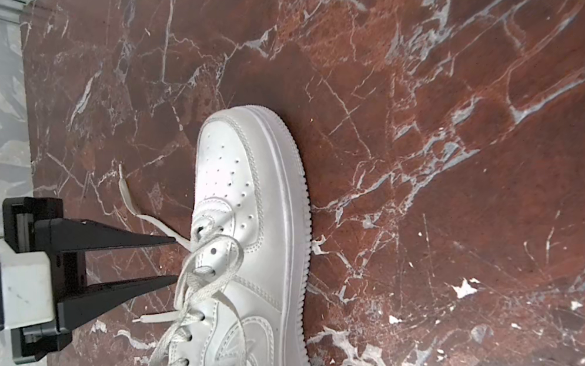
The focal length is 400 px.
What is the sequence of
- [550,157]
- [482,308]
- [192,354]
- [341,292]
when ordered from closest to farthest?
[550,157] → [482,308] → [192,354] → [341,292]

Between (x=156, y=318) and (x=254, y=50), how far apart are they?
0.939 feet

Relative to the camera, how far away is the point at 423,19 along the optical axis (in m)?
0.233

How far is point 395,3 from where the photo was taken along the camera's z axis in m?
0.244

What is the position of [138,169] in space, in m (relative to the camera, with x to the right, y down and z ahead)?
(-0.171, -0.013, 0.452)

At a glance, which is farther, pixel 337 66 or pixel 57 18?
pixel 57 18

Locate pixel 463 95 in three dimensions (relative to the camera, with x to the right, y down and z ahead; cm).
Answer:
(9.4, -4.5, 21.8)

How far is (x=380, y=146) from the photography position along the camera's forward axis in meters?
0.253

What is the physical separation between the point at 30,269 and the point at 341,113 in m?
0.215

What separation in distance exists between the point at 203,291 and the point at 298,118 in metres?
0.135

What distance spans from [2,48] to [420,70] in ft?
2.571

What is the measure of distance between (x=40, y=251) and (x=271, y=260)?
15.1cm

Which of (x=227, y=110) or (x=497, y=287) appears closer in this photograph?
(x=497, y=287)

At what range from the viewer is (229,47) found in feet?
1.139

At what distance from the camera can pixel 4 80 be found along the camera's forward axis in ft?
2.390

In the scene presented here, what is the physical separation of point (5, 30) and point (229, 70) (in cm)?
62.0

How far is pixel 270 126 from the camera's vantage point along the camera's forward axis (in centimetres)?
28.4

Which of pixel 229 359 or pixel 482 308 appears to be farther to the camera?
pixel 229 359

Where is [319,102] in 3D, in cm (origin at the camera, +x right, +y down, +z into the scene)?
(1.9, -5.2, 28.4)

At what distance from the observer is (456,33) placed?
0.723ft

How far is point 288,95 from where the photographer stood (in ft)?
0.993

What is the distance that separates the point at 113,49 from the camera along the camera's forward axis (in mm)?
483

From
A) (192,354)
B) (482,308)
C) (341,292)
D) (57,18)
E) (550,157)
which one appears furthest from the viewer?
(57,18)
